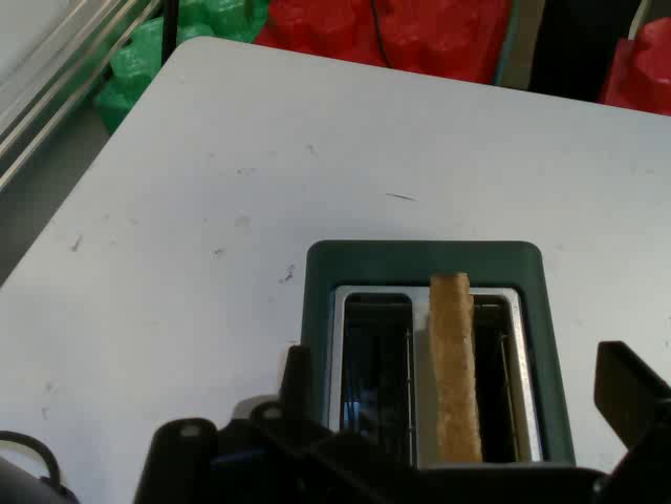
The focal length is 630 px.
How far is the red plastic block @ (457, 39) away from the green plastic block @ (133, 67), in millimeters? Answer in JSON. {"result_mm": 411}
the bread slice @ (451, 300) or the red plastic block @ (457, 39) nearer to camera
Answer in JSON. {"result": "bread slice"}
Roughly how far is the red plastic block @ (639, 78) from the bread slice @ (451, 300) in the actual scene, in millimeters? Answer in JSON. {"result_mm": 572}
